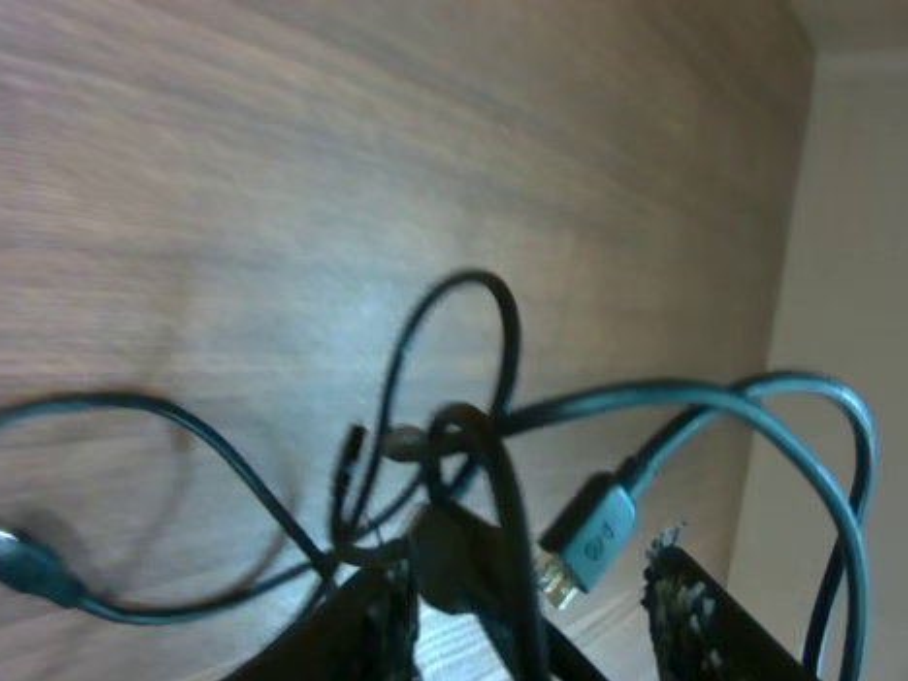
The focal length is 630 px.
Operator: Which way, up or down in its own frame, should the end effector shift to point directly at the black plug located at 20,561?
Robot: Down
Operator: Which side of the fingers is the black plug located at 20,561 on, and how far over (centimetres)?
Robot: 18.1 cm left
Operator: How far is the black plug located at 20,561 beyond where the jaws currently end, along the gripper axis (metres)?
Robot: About 0.091 m
